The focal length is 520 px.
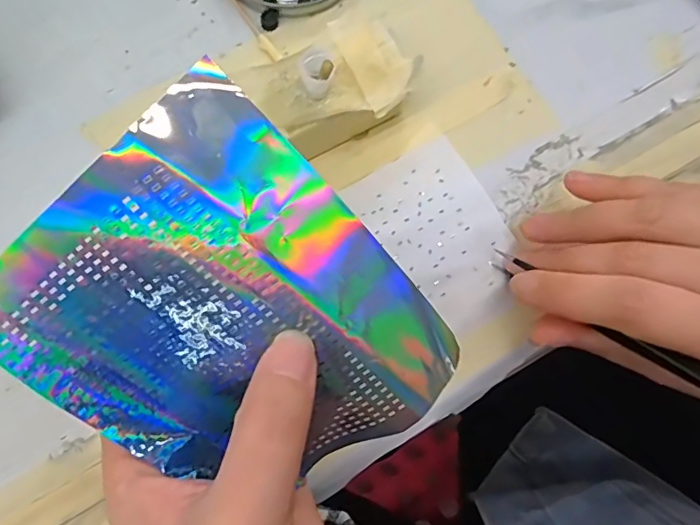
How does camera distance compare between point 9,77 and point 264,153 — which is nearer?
point 264,153

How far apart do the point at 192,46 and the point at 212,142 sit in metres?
0.144

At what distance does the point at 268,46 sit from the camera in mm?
256

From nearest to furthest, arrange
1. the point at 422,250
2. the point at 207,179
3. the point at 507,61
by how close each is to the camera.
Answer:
1. the point at 207,179
2. the point at 422,250
3. the point at 507,61

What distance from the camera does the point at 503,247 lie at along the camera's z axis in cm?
24.3

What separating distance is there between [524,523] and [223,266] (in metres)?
0.250

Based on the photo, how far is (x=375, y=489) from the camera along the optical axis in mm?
506

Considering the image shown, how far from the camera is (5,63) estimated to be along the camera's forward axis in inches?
9.65

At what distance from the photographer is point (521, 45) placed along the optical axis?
26.7cm

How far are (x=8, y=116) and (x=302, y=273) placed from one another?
7.61 inches

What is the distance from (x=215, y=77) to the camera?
0.144 metres

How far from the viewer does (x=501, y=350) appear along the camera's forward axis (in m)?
0.237

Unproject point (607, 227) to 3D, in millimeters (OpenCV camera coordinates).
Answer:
(98, -13, 209)

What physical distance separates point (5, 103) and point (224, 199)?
0.587ft

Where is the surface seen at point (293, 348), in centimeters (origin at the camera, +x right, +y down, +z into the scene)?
(-1.7, 2.5, 15.3)

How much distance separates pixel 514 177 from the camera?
25.3 centimetres

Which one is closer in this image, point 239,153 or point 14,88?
point 239,153

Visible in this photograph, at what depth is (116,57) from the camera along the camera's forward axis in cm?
25.3

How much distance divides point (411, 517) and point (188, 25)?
1.528 feet

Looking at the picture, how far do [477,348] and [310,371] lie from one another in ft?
0.355

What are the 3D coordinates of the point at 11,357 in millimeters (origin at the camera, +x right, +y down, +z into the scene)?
(-98, 27, 140)

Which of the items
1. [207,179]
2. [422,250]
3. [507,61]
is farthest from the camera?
[507,61]

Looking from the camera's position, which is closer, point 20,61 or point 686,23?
point 20,61
